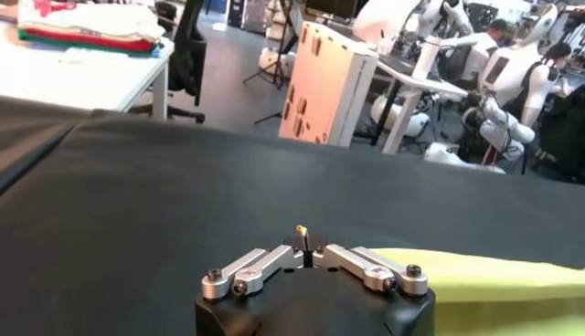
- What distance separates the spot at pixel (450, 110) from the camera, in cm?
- 418.1 cm
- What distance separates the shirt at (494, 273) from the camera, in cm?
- 26.5 cm
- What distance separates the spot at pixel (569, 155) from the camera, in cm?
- 275.7 cm
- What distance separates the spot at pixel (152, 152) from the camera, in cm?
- 43.8 cm
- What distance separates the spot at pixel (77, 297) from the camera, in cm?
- 24.8 cm
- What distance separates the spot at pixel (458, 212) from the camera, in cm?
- 50.8 cm
